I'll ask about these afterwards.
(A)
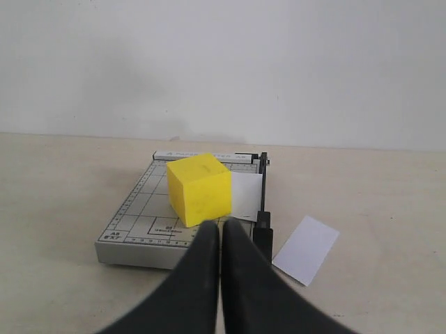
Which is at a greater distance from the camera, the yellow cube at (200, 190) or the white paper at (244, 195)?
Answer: The white paper
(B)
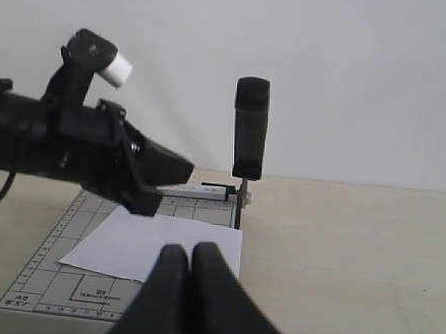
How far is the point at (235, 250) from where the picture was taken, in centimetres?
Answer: 47.1 centimeters
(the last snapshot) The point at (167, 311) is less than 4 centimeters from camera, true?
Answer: Nope
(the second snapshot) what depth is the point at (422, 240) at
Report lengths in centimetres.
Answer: 57.9 centimeters
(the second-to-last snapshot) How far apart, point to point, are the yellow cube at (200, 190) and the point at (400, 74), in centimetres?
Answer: 43.1 centimeters
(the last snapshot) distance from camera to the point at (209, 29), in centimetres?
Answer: 63.7 centimeters
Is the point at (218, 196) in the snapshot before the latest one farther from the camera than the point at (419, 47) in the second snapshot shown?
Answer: Nope
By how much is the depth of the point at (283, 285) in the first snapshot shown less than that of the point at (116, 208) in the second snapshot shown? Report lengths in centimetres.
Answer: 45.6 centimeters
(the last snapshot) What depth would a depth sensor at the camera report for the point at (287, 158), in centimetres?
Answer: 70.0 centimeters
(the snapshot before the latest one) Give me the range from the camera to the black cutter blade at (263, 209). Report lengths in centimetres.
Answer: 42.7 centimeters
